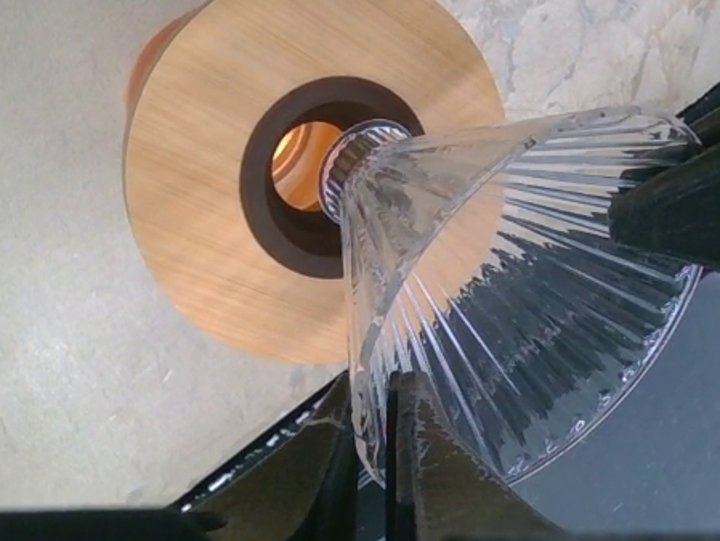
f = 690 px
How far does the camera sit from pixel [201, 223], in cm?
19.6 centimeters.
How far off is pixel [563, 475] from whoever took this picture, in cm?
49.2 centimeters.
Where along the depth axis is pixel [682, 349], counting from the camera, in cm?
50.4 centimeters.
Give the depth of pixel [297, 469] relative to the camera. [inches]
3.7 inches.
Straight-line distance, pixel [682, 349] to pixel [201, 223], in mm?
430 millimeters.
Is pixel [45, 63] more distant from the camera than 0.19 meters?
Yes.
